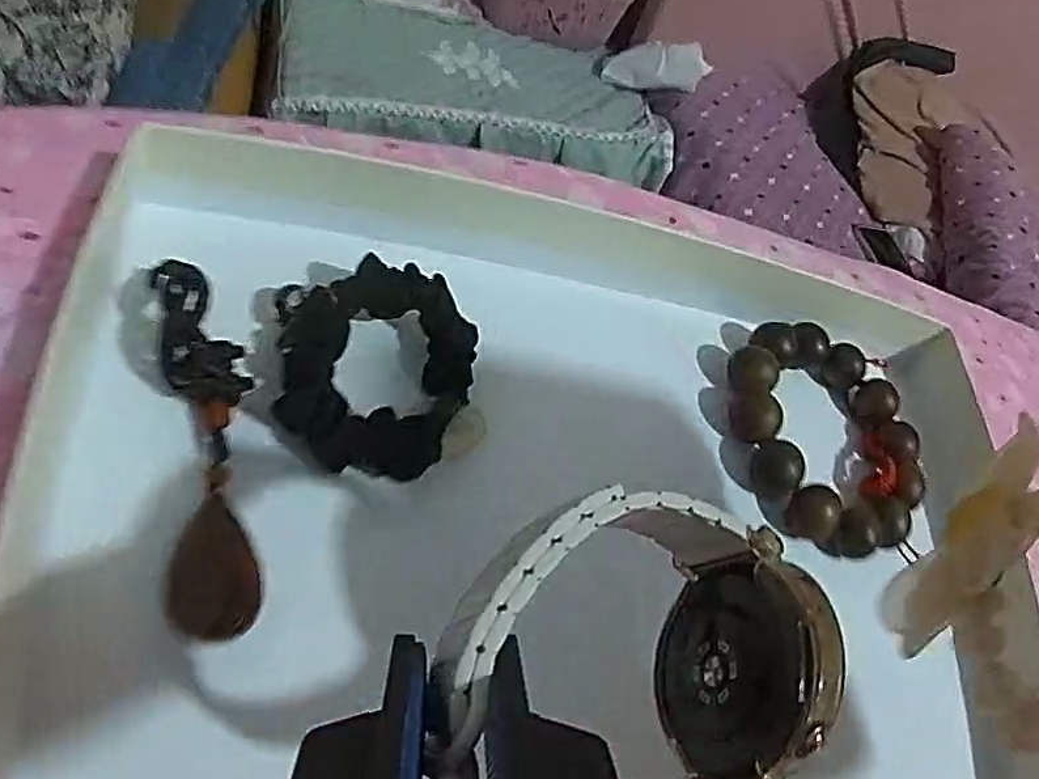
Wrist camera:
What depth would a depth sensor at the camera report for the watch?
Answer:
5.4 in.
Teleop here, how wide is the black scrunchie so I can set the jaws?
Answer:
2.2 in.
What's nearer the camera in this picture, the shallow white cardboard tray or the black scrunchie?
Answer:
The shallow white cardboard tray.
